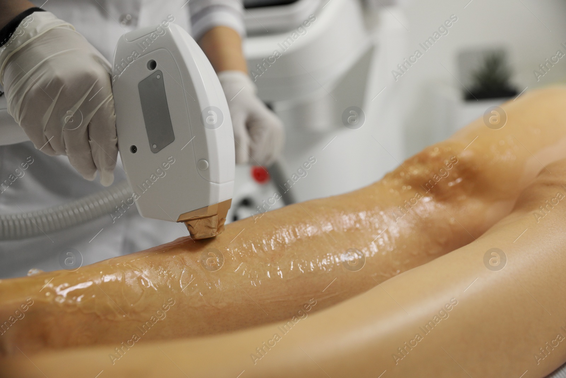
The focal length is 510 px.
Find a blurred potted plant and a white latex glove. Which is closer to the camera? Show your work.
Blurred potted plant: at (491, 79), depth: about 132.8 cm
White latex glove: at (250, 120), depth: about 70.7 cm
Depths: 70.7 < 132.8
Closer to the camera: white latex glove
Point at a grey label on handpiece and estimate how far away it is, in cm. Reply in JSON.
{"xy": [155, 111], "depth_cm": 43.1}
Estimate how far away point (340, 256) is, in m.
0.514
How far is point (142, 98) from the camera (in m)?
0.436
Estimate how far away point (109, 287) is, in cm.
42.3
